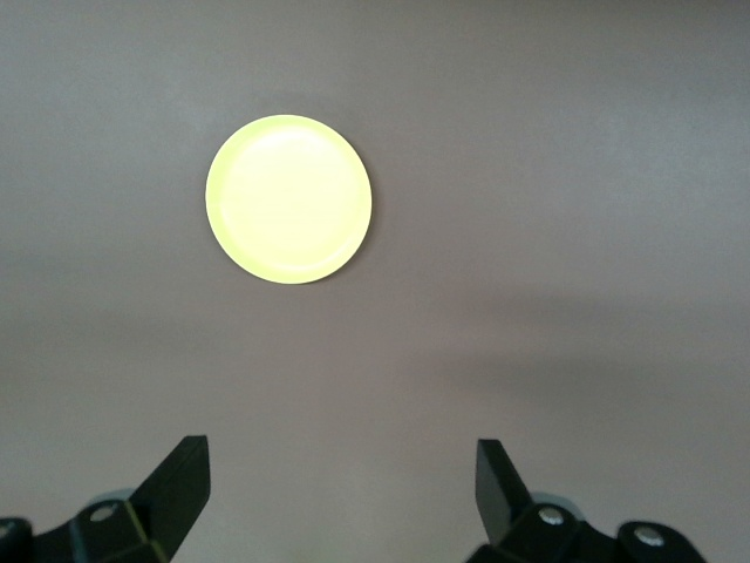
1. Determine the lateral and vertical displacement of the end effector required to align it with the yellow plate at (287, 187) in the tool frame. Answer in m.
left by 0.088; up by 0.127
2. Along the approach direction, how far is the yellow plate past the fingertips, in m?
0.368
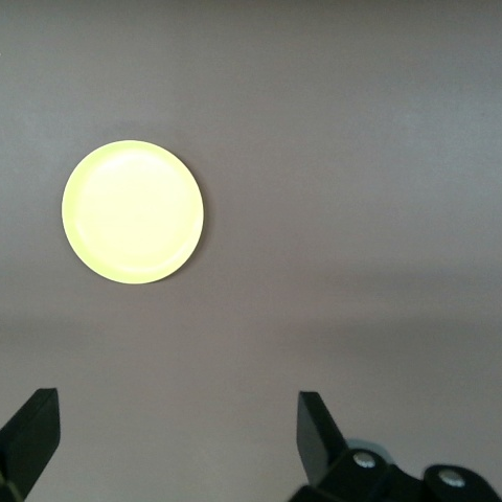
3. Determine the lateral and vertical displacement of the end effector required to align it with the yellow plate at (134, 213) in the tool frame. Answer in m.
left by 0.085; up by 0.067
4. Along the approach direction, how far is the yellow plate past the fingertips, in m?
0.384
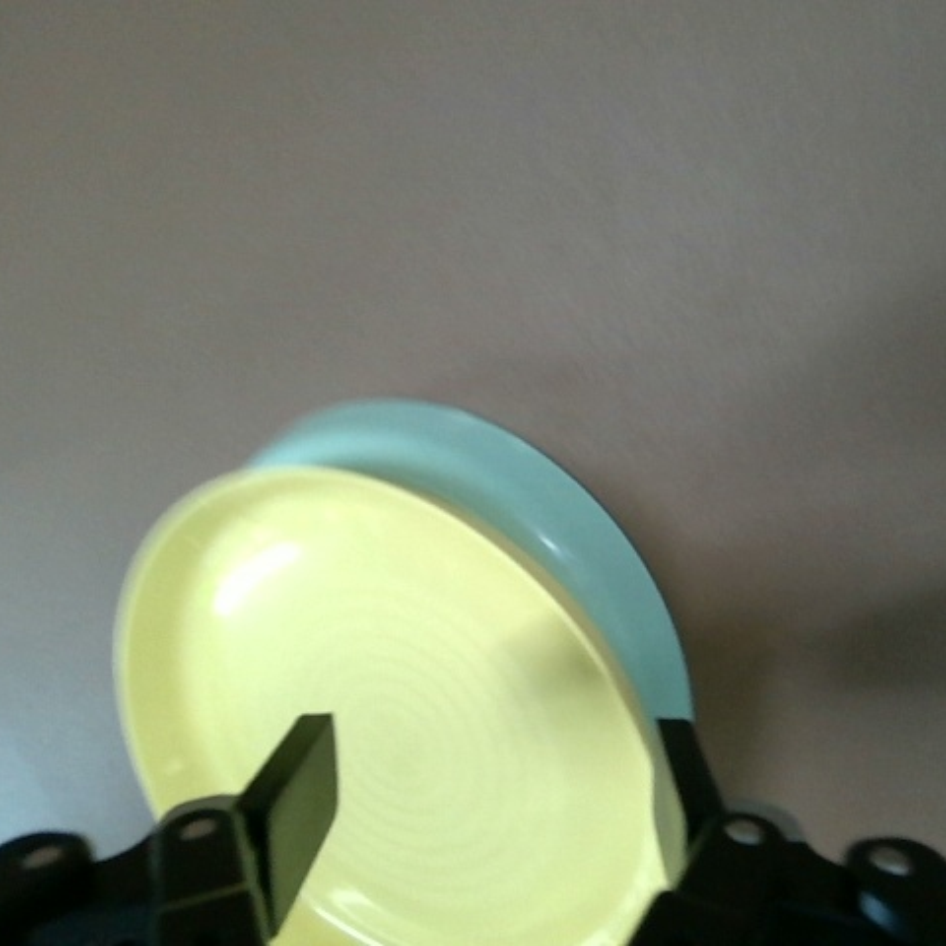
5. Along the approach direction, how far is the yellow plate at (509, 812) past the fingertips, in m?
0.046
